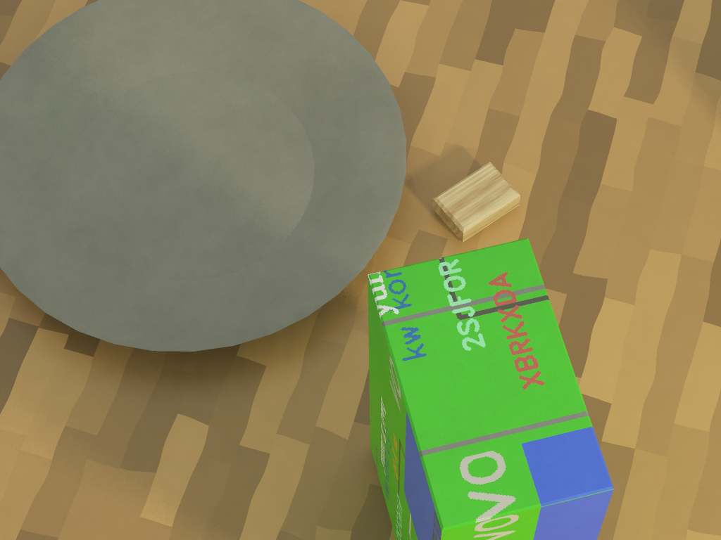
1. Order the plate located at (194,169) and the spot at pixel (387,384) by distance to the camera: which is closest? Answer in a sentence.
It's the spot at pixel (387,384).
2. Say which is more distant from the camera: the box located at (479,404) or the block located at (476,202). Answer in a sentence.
The block is farther.
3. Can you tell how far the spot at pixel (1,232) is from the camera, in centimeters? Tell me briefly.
About 79.4 centimeters.
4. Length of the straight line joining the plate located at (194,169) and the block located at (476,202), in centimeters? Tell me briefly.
Roughly 13.5 centimeters in a straight line.
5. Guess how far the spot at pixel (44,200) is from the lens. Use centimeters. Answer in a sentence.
The camera is 81.3 centimeters from the spot at pixel (44,200).
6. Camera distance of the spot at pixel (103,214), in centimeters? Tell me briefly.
81.4 centimeters, roughly.
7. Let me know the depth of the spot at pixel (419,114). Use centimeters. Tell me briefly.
About 84.3 centimeters from the camera.
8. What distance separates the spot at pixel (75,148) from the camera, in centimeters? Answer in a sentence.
I'd say 83.1 centimeters.
